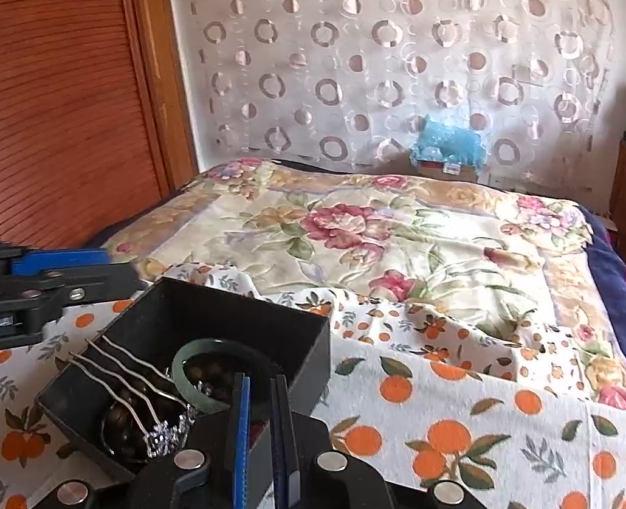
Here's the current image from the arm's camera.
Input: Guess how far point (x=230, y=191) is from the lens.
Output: 125.5 centimeters
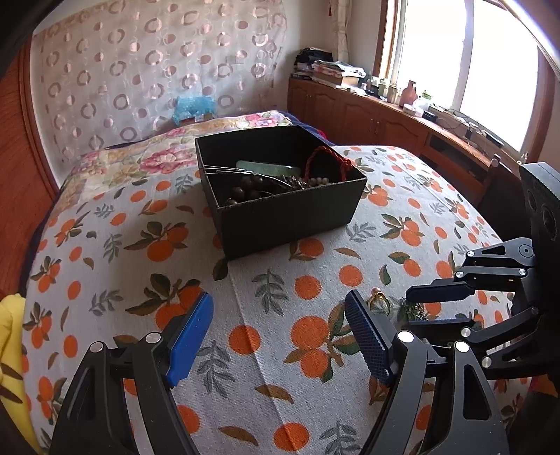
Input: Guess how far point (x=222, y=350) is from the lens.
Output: 12.5 centimeters
